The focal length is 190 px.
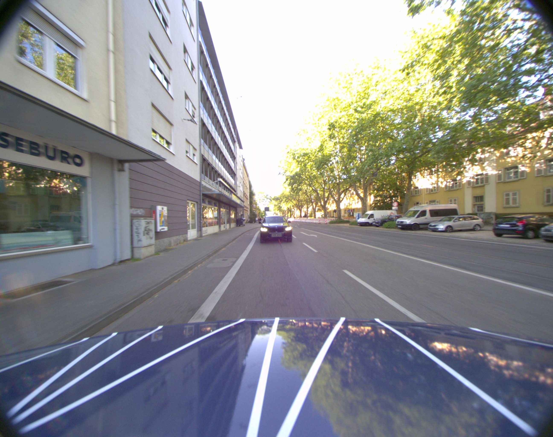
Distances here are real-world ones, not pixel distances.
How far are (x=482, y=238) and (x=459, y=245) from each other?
5.74 meters

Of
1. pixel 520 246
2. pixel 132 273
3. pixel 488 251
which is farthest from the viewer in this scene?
pixel 520 246

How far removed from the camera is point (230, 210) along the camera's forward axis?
86.0 feet

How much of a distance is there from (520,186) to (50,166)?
36433 mm

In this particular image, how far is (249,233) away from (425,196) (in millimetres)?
32495

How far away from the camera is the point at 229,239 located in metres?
14.1

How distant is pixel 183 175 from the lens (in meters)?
10.9

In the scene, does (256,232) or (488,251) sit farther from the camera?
(256,232)

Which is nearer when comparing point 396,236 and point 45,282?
point 45,282

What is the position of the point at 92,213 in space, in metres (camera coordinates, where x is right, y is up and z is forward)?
(-4.91, 0.18, 5.15)

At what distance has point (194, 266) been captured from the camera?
259 inches

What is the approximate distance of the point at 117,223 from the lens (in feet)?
19.2

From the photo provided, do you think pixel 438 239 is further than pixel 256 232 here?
No

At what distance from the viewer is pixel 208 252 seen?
885 cm

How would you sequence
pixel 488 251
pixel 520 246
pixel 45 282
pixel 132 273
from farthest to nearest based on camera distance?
pixel 520 246
pixel 488 251
pixel 132 273
pixel 45 282

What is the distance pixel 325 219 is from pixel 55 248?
149 feet

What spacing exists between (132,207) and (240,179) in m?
33.1

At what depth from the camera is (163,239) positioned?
8.59 meters

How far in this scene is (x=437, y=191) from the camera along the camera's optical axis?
31887mm

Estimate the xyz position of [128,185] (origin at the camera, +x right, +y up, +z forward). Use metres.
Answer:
(-4.92, 1.17, 6.43)

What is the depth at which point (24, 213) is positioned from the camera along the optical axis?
19.7 ft

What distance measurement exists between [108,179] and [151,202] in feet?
7.33

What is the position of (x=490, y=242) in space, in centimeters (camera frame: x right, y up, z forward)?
(1183, -118, 1078)
